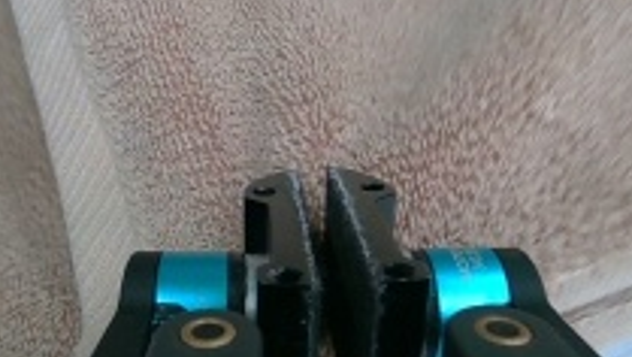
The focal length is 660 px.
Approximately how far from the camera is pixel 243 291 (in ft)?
0.28

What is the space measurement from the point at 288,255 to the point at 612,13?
136 millimetres

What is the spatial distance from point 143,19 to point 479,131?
0.10 m

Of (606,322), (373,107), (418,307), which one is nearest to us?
(418,307)

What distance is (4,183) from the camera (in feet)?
0.56

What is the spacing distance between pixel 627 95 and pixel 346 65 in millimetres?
70

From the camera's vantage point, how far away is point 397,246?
8.9 centimetres

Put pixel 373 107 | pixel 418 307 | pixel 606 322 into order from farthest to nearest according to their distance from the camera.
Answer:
pixel 373 107 > pixel 606 322 > pixel 418 307

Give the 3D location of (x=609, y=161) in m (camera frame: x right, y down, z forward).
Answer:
(0.069, -0.004, 0.164)

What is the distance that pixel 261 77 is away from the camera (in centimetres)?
17.7

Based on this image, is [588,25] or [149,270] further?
[588,25]

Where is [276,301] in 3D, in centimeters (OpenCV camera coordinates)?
(-0.5, 1.5, 8.2)

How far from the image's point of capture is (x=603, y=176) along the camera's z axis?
0.16 m

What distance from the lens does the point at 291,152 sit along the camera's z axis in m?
0.17

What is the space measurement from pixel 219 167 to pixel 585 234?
0.09m

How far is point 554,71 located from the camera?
176 millimetres

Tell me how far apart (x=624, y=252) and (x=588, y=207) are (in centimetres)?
1.3

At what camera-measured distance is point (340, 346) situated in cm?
10.1

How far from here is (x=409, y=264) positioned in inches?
3.32

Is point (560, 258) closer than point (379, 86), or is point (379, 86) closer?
point (560, 258)

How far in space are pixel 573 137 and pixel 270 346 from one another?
0.11m

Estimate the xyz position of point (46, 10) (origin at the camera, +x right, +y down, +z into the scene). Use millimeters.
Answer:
(-80, -50, 190)

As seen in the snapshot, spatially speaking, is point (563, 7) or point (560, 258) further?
point (563, 7)
